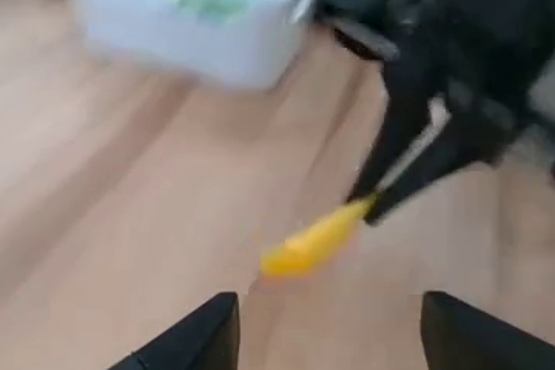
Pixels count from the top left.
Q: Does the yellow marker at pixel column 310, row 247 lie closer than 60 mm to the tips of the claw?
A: no
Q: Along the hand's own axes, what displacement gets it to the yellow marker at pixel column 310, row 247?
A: left by 1 mm, down by 32 mm, forward by 122 mm
